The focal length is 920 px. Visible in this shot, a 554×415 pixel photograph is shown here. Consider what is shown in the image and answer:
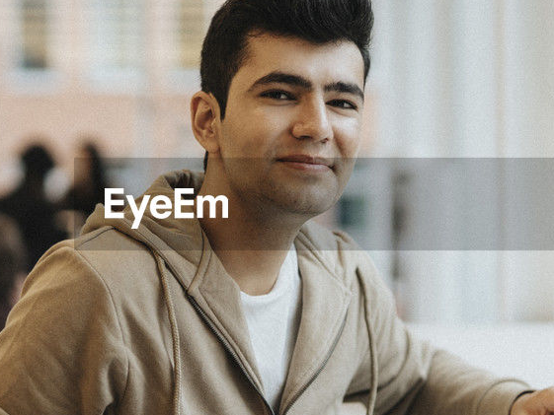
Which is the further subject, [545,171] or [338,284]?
[545,171]

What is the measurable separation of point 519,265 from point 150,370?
1.57m

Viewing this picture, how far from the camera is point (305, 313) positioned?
125 centimetres

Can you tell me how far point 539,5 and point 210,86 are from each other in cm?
142

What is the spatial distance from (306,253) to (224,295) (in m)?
0.20

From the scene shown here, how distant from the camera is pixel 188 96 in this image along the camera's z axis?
1257mm

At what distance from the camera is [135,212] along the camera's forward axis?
46.4 inches

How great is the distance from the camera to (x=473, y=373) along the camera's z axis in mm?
1418

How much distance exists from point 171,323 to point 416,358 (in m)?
0.47

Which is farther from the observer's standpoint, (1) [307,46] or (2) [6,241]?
(2) [6,241]

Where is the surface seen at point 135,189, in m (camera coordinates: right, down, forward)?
(-0.19, -0.02, 1.24)

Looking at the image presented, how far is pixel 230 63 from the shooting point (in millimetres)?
1160

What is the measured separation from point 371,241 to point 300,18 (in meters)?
4.55

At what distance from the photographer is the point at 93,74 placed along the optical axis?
9039mm

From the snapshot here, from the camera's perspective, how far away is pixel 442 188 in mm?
4089

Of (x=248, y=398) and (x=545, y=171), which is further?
(x=545, y=171)

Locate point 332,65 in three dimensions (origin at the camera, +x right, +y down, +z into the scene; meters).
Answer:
(0.07, -0.18, 1.14)

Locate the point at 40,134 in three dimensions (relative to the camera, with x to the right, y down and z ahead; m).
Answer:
(-2.38, -0.74, 9.26)

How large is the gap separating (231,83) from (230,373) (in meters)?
0.37

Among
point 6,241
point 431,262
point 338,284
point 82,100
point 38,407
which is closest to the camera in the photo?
point 38,407

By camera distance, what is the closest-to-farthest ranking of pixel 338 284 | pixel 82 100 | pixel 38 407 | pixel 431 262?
1. pixel 38 407
2. pixel 338 284
3. pixel 431 262
4. pixel 82 100

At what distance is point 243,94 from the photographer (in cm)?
115

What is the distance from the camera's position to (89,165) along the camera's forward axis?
417 centimetres
